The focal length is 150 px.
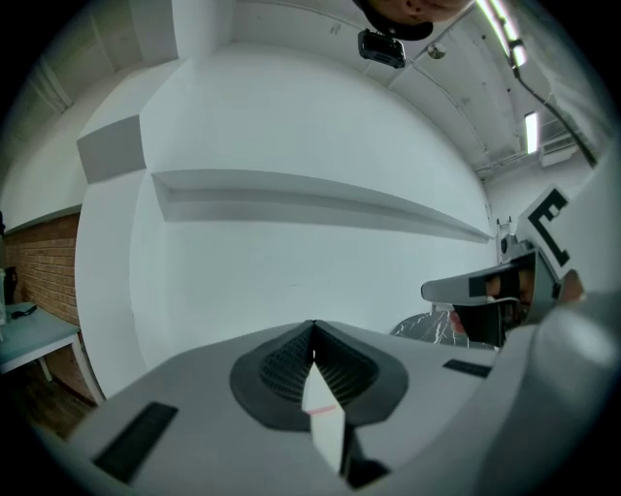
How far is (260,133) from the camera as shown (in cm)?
46.4

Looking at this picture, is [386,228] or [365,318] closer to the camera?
[365,318]

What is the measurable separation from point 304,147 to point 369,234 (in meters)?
0.555

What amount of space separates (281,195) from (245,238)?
25.6cm

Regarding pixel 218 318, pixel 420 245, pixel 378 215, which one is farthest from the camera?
pixel 420 245

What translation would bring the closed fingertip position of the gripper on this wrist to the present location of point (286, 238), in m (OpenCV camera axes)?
(-0.114, -0.096, 0.521)

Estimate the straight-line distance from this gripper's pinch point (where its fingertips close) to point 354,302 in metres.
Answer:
0.691

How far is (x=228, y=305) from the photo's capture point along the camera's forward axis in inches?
20.69

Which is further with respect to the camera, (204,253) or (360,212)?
(360,212)

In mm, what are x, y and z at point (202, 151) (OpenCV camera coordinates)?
(-385, -345, 390)

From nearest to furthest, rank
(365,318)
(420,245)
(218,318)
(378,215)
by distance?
(218,318) < (365,318) < (378,215) < (420,245)

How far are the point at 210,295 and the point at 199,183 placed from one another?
453 mm

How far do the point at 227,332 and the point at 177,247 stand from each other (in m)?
0.408

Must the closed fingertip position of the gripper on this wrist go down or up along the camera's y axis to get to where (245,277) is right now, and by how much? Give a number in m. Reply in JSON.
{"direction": "down", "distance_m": 0.065}

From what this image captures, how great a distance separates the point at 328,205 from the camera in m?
0.715

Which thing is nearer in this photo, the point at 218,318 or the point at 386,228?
the point at 218,318

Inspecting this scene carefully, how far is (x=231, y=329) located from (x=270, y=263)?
1.085ft

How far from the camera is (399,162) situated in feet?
2.377

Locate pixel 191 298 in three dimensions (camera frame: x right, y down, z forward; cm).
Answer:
(-47.9, 20.2, 47.4)

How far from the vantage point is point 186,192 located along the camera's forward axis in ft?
1.621

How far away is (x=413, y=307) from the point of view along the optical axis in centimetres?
89.6

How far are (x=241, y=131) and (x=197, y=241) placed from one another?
1.537 ft

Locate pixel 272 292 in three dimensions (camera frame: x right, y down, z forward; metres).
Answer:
(-0.164, 0.184, 0.591)

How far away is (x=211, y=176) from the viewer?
0.446 meters

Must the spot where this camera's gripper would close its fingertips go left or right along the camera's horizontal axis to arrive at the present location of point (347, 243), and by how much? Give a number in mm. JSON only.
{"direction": "right", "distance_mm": 181}

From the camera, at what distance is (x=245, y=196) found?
0.583 m

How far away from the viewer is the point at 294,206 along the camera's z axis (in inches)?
25.75
